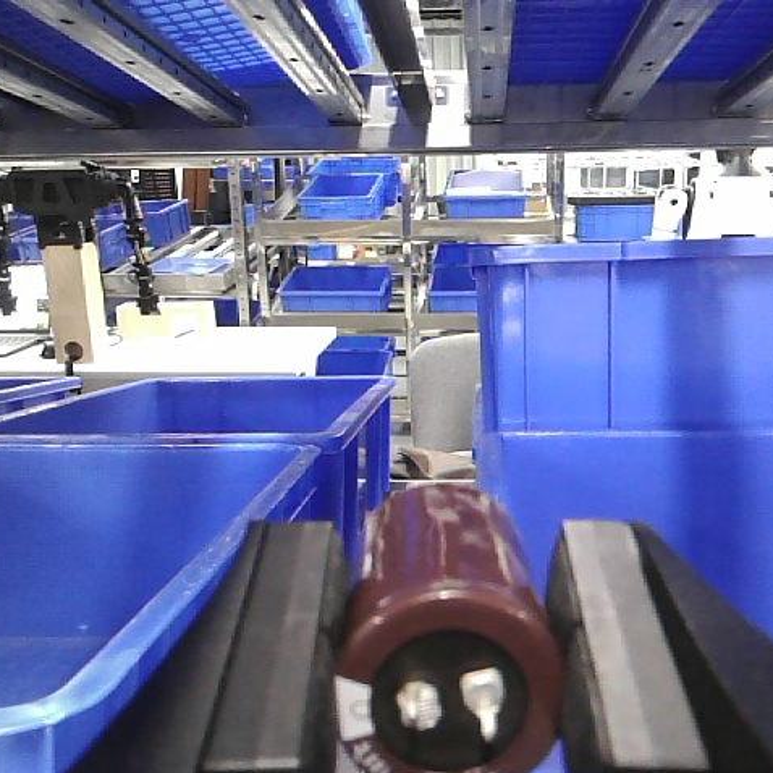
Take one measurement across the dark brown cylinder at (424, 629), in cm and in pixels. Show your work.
Physical size ≈ 2.4 cm
Opposite edges: (345, 629), (550, 629)
Apparent size = 550 - 345 = 205 px
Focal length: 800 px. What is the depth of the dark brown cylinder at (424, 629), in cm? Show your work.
Distance = focal length · physical size / apparent size = 800 · 2.4 / 205 = 9.4 cm
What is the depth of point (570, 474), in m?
0.586
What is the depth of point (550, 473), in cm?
58.7
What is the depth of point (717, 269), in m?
0.585
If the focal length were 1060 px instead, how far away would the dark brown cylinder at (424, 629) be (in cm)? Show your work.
Distance = focal length · physical size / apparent size = 1060 · 2.4 / 205 = 12.4 cm
